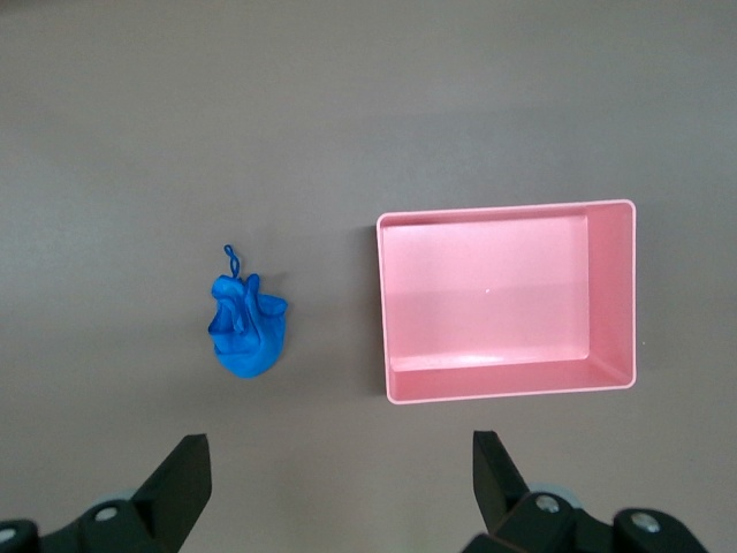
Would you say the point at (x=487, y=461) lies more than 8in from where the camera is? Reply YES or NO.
NO
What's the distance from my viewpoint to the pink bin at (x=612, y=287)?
around 23.6in
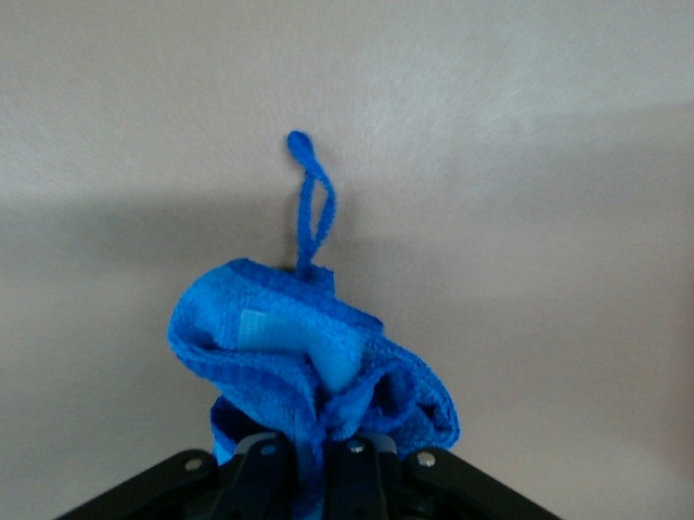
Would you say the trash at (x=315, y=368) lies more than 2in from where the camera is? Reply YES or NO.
YES
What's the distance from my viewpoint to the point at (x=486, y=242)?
around 6.7in
